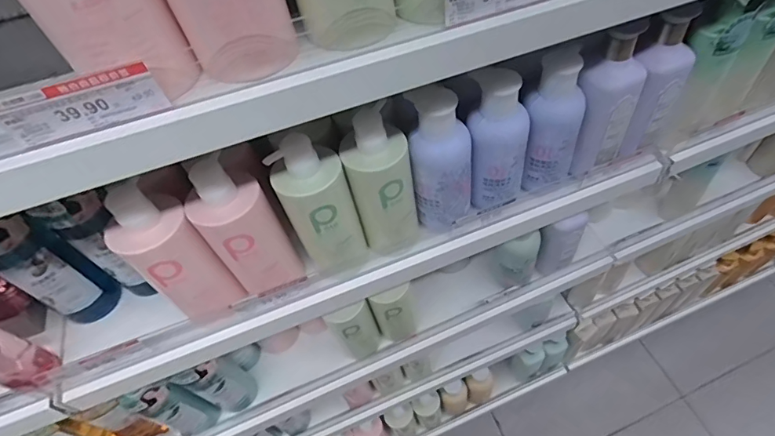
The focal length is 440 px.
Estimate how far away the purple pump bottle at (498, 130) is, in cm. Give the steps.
Opposite edges: (494, 67), (504, 203)
Actual size ≈ 17.3 cm
Apparent size = √((504 − 494)² + (203 − 67)²) = 136 px
Depth = focal length × actual size / apparent size = 440 × 17.3 / 136 = 56.0 cm
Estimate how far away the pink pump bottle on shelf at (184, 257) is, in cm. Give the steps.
Opposite edges: (107, 189), (237, 303)
Actual size ≈ 18.9 cm
Apparent size = √((237 − 107)² + (303 − 189)²) = 173 px
Depth = focal length × actual size / apparent size = 440 × 18.9 / 173 = 48.1 cm
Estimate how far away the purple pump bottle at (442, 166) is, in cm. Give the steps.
Opposite edges: (431, 85), (449, 229)
Actual size ≈ 18.1 cm
Apparent size = √((449 − 431)² + (229 − 85)²) = 145 px
Depth = focal length × actual size / apparent size = 440 × 18.1 / 145 = 54.9 cm
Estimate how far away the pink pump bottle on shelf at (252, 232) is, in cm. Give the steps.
Opposite edges: (200, 157), (271, 290)
Actual size ≈ 17.2 cm
Apparent size = √((271 − 200)² + (290 − 157)²) = 151 px
Depth = focal length × actual size / apparent size = 440 × 17.2 / 151 = 50.1 cm
